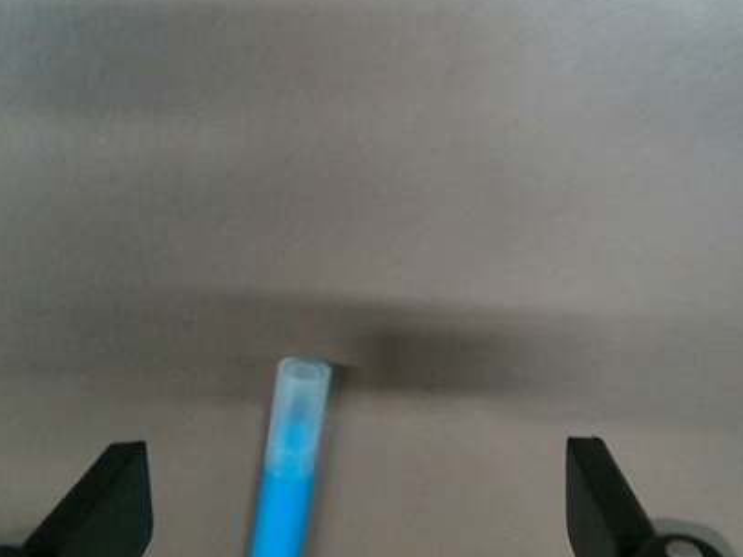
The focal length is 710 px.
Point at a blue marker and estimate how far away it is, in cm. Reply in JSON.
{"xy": [302, 378], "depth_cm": 20.8}
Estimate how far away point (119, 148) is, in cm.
19.5
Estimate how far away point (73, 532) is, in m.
0.115
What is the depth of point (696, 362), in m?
0.208
